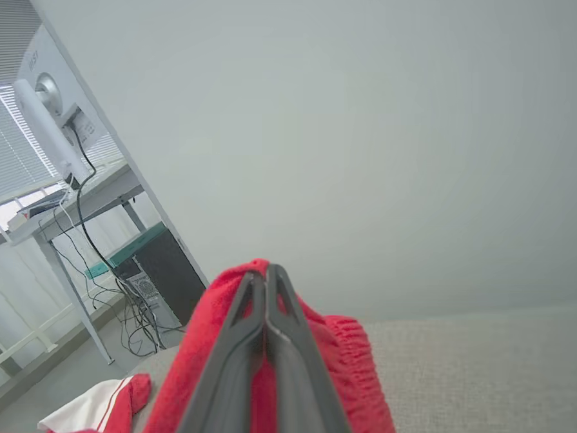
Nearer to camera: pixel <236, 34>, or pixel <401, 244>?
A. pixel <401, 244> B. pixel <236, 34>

B

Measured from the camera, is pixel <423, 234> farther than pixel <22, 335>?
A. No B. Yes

A

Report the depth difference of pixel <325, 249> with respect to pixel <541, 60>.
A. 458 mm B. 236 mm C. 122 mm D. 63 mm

B

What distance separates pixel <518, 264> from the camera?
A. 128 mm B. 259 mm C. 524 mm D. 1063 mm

C

